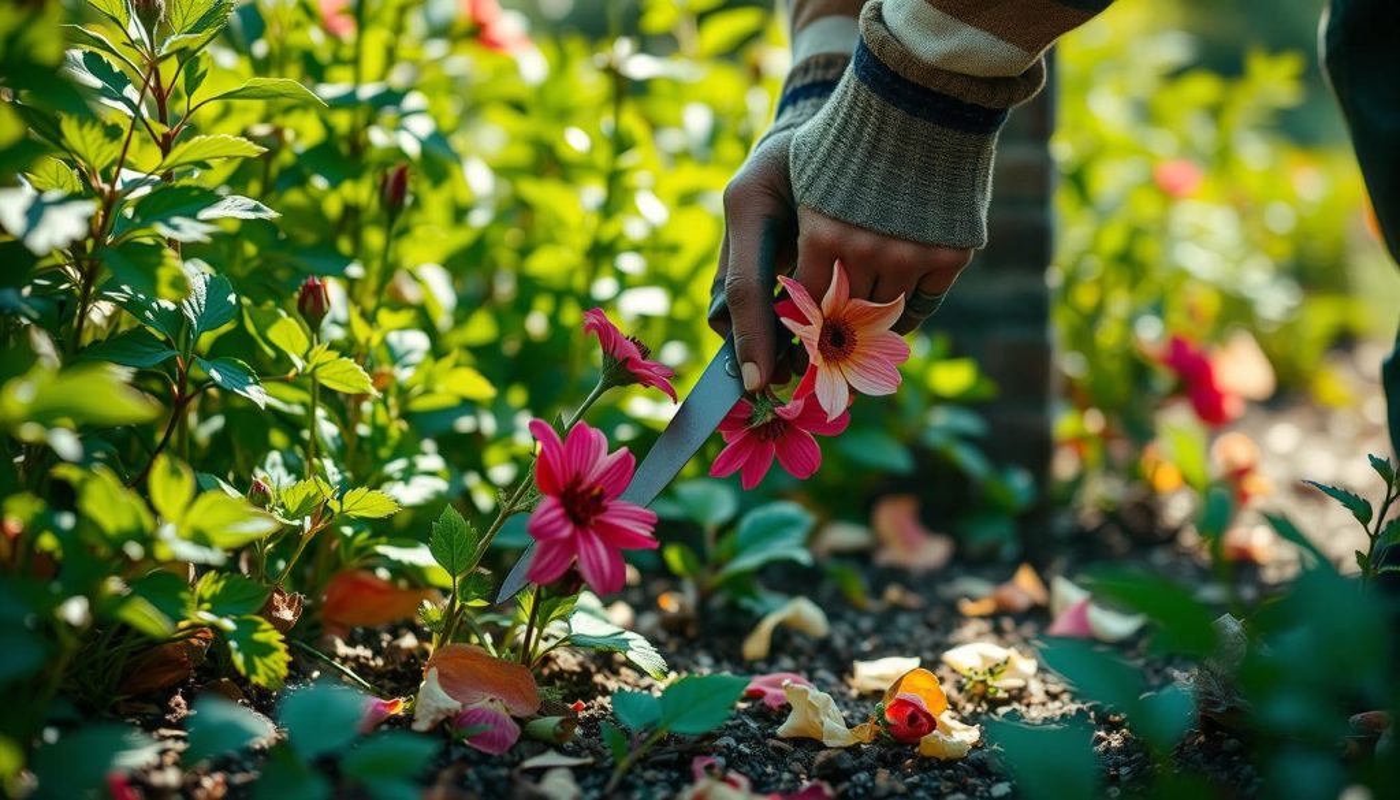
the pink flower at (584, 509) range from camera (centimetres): 65.0
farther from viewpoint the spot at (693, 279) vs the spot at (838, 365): spot at (693, 279)
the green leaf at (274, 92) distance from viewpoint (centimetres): 67.6
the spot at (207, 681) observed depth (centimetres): 70.5
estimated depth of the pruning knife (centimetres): 70.4
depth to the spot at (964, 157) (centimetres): 69.7
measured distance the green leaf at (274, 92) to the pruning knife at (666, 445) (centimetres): 19.3
